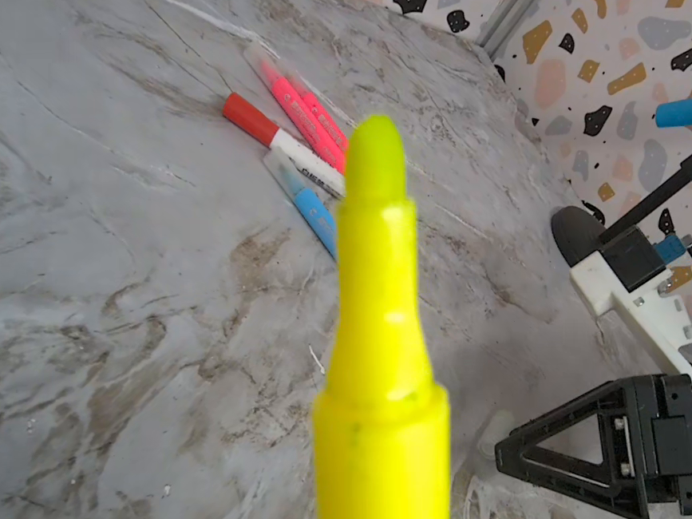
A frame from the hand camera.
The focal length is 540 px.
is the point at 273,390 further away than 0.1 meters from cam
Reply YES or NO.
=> YES
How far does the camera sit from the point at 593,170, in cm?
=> 74.1
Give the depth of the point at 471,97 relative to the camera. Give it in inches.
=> 26.4
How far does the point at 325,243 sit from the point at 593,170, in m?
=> 0.523
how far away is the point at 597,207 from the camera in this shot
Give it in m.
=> 0.738
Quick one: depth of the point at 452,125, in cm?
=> 60.1
